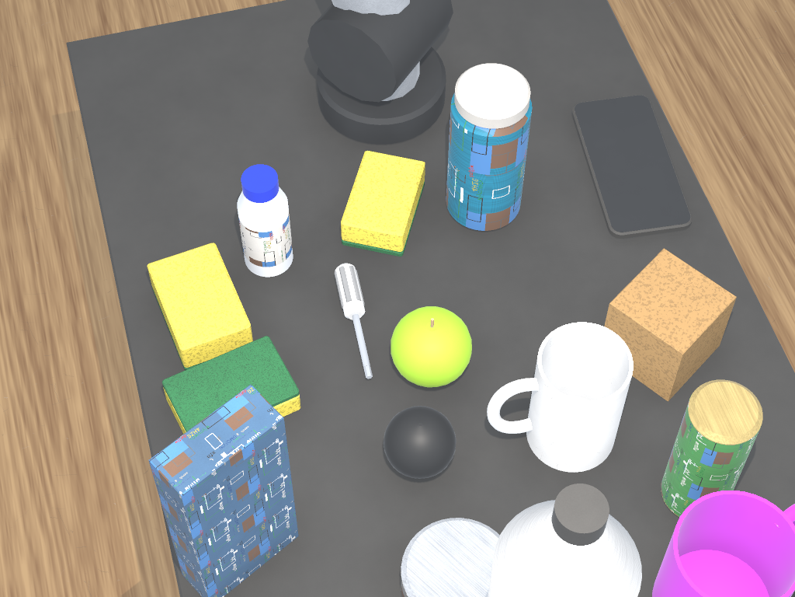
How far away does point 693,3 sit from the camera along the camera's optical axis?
239.4cm

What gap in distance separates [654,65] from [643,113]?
100.1cm

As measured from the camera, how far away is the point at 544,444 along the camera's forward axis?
44.61 inches

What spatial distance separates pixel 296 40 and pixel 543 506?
69.9 cm

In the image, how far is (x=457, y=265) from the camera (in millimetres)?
1263

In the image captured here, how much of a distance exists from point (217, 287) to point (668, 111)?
1.234 m

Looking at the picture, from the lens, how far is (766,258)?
2.104 meters

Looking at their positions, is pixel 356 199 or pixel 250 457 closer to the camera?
pixel 250 457

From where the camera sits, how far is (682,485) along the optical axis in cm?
108.9

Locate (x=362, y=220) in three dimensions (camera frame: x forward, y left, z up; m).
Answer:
(1.250, 0.030, 0.067)

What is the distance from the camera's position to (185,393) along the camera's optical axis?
1.156 metres

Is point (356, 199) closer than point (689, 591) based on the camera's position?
No

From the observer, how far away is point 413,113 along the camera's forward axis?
4.318ft

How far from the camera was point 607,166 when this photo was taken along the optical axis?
1315mm

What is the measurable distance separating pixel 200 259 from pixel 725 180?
3.863 ft

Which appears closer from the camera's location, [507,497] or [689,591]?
[689,591]

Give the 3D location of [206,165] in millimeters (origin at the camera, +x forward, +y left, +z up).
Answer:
(1325, 175, 122)
